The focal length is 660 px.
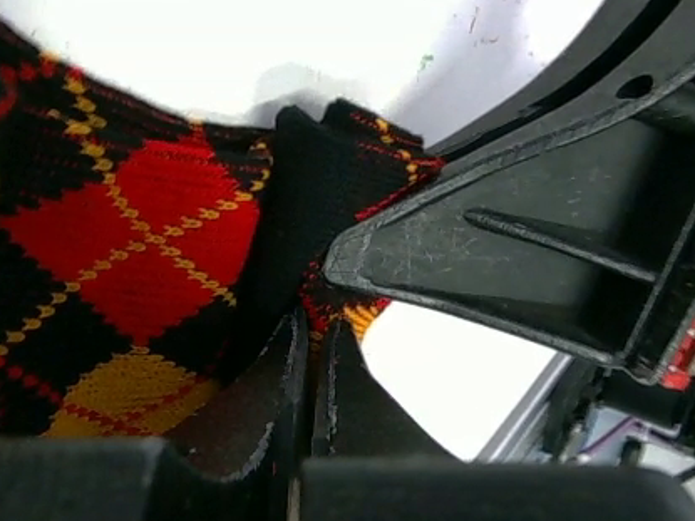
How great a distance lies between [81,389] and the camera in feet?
0.41

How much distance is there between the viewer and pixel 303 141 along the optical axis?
0.447 ft

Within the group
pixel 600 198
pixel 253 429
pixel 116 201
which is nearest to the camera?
pixel 253 429

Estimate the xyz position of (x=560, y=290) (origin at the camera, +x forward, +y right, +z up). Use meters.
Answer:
(0.166, 0.054, -0.008)

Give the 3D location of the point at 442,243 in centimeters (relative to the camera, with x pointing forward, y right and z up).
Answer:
(15.2, 2.2, 0.4)

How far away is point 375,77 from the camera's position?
0.585 ft

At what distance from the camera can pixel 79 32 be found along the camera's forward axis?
0.11 metres

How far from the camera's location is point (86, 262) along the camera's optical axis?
0.12m

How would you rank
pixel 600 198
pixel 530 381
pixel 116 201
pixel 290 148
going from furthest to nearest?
1. pixel 530 381
2. pixel 600 198
3. pixel 290 148
4. pixel 116 201

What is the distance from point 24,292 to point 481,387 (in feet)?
0.82

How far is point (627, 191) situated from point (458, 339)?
132 mm

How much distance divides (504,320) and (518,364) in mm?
215

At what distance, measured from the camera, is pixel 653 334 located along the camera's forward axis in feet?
0.51

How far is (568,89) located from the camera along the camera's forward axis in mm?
162

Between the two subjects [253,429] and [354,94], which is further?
[354,94]

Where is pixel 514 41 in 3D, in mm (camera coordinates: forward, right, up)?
(244, 63, 82)

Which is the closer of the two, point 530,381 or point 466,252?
point 466,252

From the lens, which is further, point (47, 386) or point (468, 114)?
point (468, 114)

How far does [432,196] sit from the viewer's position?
0.478ft

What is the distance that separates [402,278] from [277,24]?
0.208 feet

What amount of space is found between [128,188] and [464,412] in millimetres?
235

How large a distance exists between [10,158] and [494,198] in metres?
0.10

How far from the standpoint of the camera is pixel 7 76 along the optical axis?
97 mm
